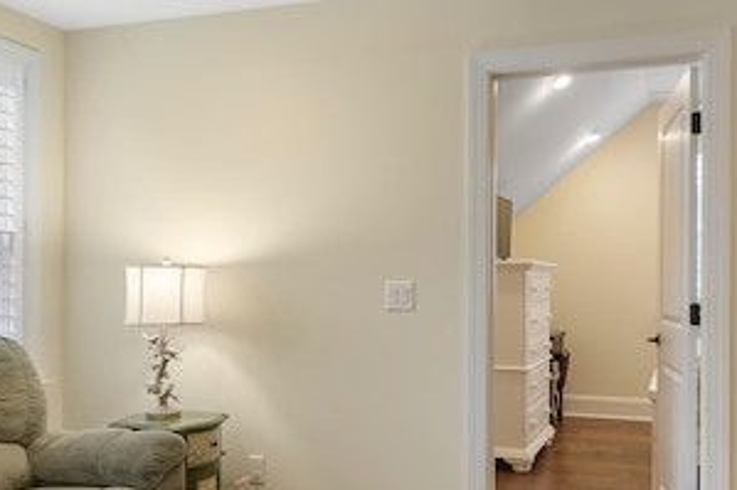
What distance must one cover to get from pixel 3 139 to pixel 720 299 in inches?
125

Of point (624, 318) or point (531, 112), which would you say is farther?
point (624, 318)

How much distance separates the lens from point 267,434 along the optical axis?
3202 millimetres

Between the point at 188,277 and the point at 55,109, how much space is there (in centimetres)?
119

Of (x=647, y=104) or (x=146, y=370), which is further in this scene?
(x=647, y=104)

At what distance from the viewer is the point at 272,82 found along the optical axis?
328 cm

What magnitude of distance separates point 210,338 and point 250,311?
0.79ft

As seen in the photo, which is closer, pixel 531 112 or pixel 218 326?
pixel 218 326

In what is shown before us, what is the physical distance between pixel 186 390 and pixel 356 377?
858 mm

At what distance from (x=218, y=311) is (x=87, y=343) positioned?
760 mm

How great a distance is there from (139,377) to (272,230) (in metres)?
1.00

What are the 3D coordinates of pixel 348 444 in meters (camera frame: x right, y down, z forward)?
(-0.08, 0.87, 3.06)

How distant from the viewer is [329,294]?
3.13 m

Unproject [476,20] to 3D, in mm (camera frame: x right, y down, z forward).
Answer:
(449, -901, 2939)

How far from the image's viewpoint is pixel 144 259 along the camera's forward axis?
3.52 meters

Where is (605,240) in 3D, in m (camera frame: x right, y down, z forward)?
(2.15, -0.03, 6.33)

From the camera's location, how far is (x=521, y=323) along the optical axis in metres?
4.53

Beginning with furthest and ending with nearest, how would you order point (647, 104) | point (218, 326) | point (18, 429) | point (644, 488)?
point (647, 104)
point (644, 488)
point (218, 326)
point (18, 429)

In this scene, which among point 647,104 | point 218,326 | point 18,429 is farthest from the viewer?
point 647,104

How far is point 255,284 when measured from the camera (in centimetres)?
327

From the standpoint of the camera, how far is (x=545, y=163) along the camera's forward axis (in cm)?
544

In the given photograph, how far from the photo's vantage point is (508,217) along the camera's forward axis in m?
5.18

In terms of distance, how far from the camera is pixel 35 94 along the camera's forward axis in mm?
3569
